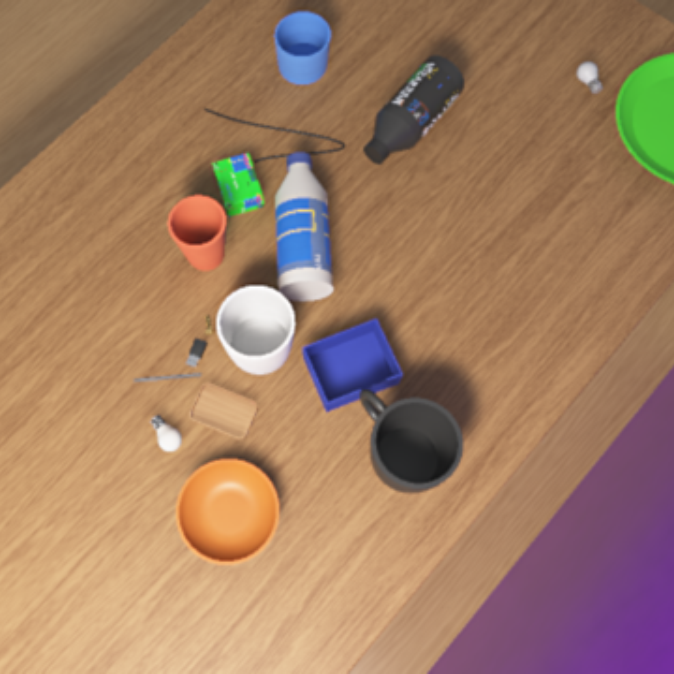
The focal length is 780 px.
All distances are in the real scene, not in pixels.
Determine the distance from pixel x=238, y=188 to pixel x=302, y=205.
~4 inches
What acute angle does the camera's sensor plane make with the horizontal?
~19 degrees
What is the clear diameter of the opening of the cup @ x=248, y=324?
~3 inches
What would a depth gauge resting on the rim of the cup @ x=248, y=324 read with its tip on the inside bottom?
~3 inches
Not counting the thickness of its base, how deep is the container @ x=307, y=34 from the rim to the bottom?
~2 inches
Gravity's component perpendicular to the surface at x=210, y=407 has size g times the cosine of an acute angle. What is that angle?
~0 degrees
